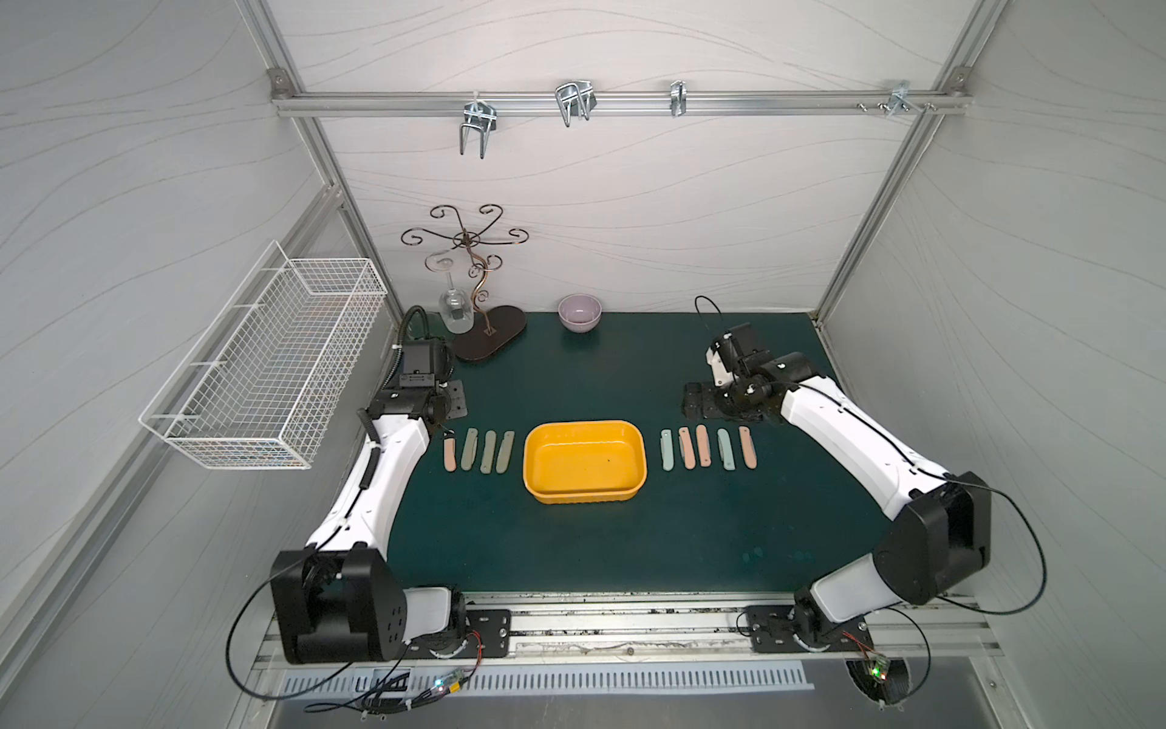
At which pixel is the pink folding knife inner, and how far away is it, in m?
(688, 450), 0.969 m
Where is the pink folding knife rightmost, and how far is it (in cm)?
(704, 449), 97.3 cm
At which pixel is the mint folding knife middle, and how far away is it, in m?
(727, 455), 0.965 m
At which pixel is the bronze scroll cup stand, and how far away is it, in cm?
(497, 330), 118.1 cm
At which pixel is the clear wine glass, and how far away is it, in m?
(458, 313), 0.946 m
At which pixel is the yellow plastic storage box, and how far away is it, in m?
(566, 462), 0.960 m
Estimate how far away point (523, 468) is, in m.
0.884
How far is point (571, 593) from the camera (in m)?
0.817
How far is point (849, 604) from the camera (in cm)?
59.6
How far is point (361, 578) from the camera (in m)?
0.399
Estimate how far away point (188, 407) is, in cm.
58.0
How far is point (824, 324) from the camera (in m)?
1.278
